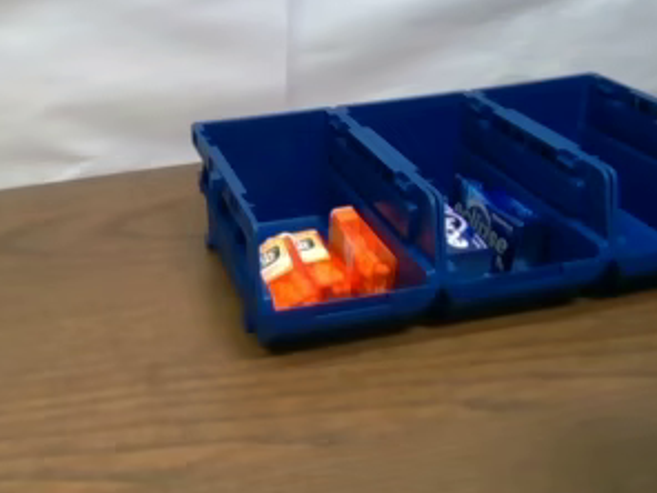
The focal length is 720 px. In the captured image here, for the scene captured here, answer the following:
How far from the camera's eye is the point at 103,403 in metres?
0.356

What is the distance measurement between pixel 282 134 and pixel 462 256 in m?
0.141

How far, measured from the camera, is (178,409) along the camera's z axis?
35.6 cm

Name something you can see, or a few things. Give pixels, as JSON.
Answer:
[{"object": "tray", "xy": [631, 205]}]

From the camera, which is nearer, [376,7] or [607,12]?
[376,7]

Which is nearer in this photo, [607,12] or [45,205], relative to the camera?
[45,205]

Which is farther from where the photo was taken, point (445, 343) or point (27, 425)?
point (445, 343)

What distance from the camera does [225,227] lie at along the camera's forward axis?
0.431m

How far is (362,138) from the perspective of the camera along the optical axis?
1.464 feet

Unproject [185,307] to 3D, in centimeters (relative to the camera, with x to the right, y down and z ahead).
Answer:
(-8.8, 3.7, 43.4)

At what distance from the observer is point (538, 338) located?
16.72 inches

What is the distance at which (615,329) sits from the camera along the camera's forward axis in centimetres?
43.7

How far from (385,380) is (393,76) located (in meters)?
0.333

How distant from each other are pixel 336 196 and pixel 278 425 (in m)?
0.193

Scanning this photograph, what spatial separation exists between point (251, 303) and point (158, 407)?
0.075 meters

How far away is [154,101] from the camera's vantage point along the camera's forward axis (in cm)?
57.4

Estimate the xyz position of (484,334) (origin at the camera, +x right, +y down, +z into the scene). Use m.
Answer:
(0.084, 0.049, 0.426)

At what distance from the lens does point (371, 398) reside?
1.224 ft
